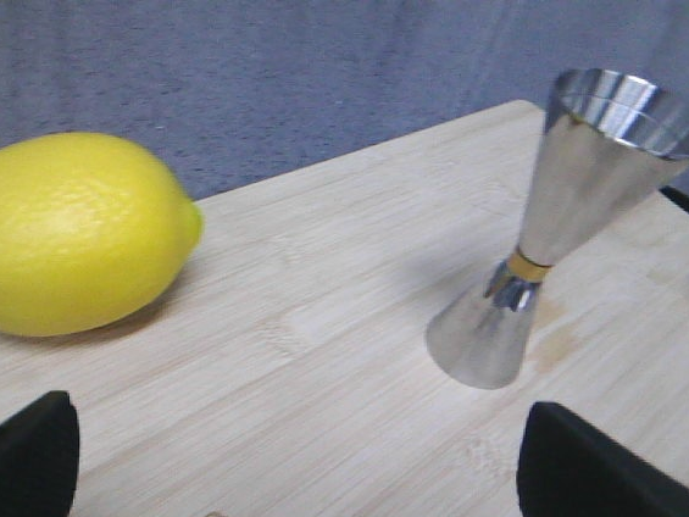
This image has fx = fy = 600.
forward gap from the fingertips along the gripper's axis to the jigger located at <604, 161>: 6.6 cm
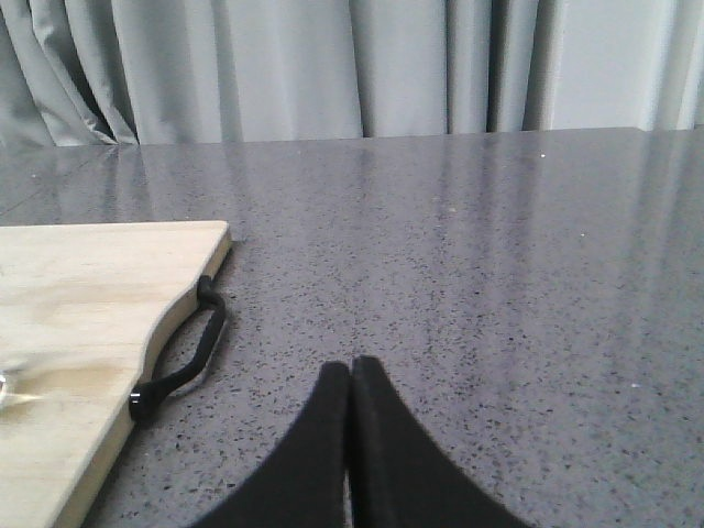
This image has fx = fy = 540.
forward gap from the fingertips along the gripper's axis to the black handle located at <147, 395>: 9.6 cm
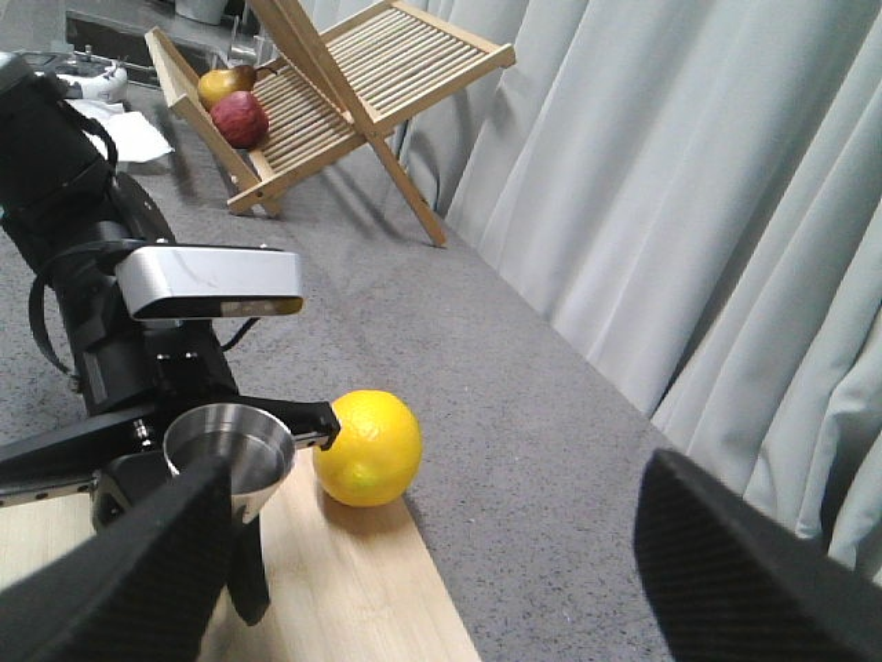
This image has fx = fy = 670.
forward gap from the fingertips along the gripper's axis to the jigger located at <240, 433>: 13.6 cm
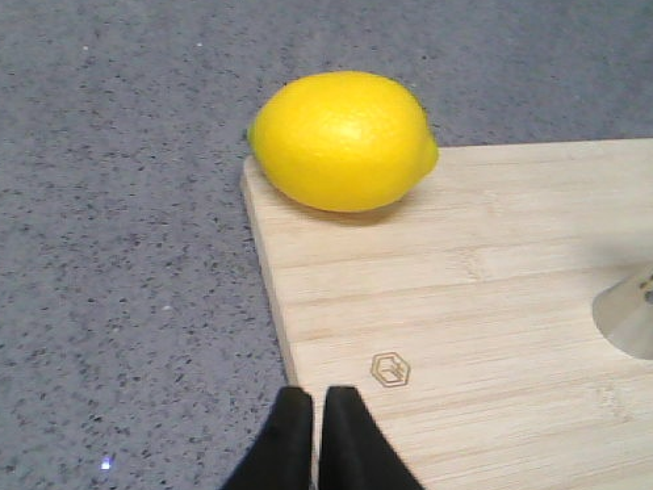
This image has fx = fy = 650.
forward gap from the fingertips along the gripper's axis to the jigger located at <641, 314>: 16.5 cm
